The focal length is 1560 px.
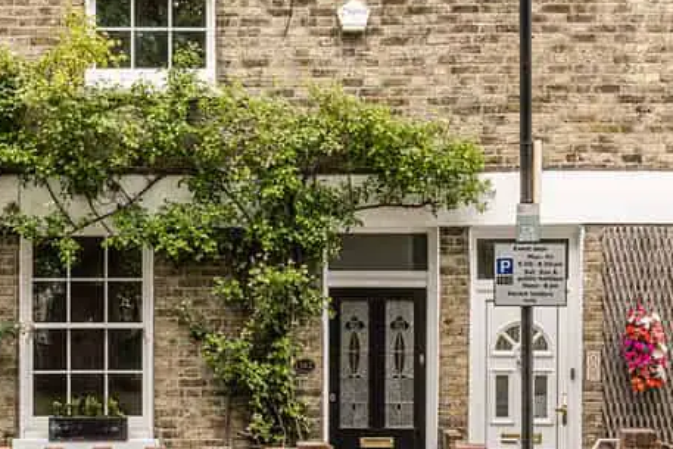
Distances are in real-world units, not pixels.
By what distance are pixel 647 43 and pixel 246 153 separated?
3625mm

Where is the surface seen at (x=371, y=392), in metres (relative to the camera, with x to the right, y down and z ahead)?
(0.30, 1.47, 13.87)

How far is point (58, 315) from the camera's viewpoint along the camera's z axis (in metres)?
13.7

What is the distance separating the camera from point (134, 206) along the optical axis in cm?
1326

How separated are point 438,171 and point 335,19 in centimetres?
165

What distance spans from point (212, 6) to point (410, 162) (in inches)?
88.1

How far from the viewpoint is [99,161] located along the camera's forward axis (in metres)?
13.0

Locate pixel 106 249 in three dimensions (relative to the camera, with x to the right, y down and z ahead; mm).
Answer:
(-2009, 221, 13618)

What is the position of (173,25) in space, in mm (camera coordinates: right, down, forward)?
(-1432, -1743, 13609)

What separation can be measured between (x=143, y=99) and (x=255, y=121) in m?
0.97

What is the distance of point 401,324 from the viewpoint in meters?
13.9

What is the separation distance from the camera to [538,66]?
13.7 metres

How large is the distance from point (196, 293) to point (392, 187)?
192cm

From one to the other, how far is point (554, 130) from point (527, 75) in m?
2.25

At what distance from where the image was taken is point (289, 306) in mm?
13304

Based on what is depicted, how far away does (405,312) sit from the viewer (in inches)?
547

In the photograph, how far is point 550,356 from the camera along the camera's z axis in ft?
45.6

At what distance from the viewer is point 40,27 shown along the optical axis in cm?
1339
